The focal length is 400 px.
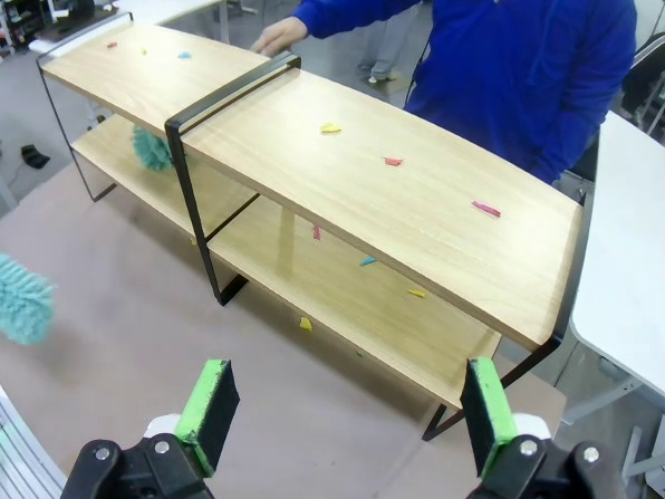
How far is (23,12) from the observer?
305.5 centimetres

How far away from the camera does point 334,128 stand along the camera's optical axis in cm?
41.5

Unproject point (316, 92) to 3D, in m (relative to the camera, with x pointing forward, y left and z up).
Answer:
(0.458, 0.019, 0.188)

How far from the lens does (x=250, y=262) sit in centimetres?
52.2

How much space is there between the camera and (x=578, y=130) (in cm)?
55.9

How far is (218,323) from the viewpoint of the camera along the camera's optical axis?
2.096 feet

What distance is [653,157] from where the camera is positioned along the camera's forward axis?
115.6 centimetres

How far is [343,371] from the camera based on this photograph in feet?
1.994

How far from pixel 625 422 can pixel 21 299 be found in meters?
2.146

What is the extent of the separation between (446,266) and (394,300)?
0.190m

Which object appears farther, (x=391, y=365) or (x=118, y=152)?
(x=118, y=152)

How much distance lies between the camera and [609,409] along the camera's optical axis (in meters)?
1.428

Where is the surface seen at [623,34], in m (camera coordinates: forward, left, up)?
(0.417, -0.425, 0.320)

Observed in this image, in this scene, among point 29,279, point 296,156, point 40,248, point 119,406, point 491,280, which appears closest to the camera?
point 491,280

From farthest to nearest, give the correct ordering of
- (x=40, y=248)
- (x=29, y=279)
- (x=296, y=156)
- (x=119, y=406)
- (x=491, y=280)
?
(x=40, y=248) → (x=119, y=406) → (x=29, y=279) → (x=296, y=156) → (x=491, y=280)

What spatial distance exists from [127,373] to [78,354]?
105mm

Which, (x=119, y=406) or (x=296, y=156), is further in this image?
(x=119, y=406)

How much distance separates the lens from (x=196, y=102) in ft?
1.318

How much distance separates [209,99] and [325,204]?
0.618 feet

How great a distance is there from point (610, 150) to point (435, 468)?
1222 millimetres

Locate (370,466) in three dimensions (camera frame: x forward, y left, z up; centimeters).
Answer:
(51.9, -5.6, -31.0)

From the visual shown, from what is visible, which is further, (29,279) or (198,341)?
(198,341)

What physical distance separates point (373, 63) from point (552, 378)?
2.238 m
